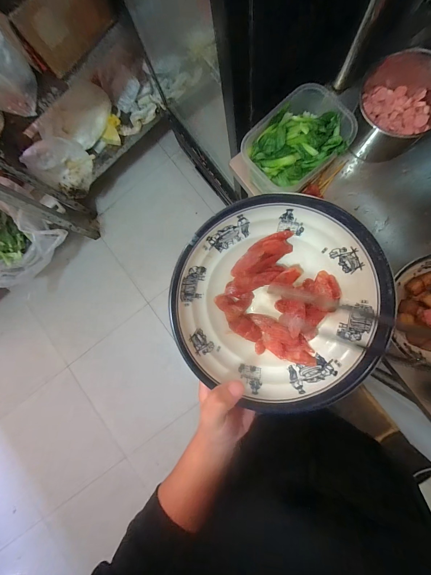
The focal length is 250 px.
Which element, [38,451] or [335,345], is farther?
[38,451]

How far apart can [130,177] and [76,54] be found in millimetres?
677

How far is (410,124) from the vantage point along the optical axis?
0.475 m

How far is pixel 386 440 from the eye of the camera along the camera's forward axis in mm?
1166

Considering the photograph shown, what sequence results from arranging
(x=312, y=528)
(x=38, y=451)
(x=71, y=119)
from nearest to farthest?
(x=312, y=528) → (x=71, y=119) → (x=38, y=451)

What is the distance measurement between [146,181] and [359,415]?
168.5 centimetres

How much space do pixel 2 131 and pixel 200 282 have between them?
1.068 metres

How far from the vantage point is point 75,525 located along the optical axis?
1.416m

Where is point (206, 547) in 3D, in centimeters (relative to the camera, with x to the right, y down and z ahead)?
(-1.2, 33.6, 31.9)

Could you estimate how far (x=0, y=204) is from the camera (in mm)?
1066

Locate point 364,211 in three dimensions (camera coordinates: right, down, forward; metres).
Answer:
(0.317, -0.162, 0.523)

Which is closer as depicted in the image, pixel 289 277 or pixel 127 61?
pixel 289 277

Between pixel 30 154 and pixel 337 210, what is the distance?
1.336 meters

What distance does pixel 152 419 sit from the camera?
5.066ft

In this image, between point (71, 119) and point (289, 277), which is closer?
point (289, 277)

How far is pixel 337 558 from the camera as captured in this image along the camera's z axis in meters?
0.316

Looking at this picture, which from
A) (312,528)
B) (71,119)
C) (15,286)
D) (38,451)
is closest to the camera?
(312,528)

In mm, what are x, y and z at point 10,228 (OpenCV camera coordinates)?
(-961, -275, 1156)

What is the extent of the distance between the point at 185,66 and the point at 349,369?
4.631 ft

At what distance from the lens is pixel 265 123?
462 mm

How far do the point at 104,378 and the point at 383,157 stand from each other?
164.1cm

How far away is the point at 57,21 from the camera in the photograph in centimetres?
71.5

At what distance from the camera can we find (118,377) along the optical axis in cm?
151.3
